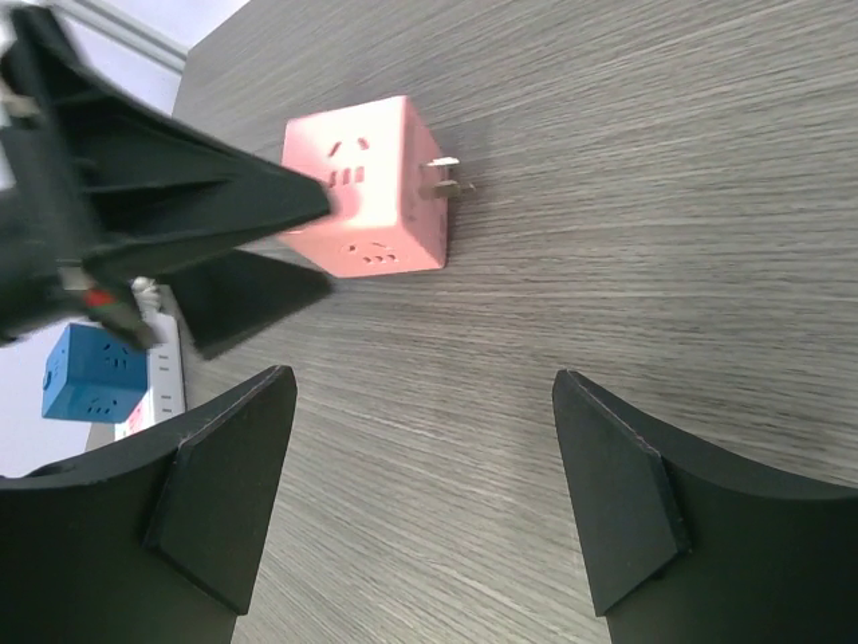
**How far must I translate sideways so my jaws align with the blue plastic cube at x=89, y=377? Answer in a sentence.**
For the fingers to line up with the blue plastic cube at x=89, y=377, the hand should shift 10.2in to the left.

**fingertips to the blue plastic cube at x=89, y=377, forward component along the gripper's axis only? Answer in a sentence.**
Moving straight along its axis, the tool tip reaches the level of the blue plastic cube at x=89, y=377 after 5.4in.

